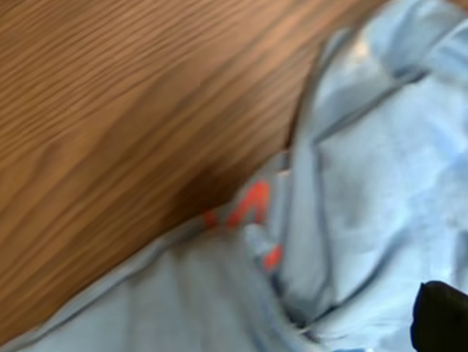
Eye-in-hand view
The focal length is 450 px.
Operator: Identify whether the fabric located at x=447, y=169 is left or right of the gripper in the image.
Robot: right
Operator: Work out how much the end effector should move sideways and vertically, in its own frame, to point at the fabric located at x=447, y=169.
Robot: right 4.9 inches; down 1.7 inches
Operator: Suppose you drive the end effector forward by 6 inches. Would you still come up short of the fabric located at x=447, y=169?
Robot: no
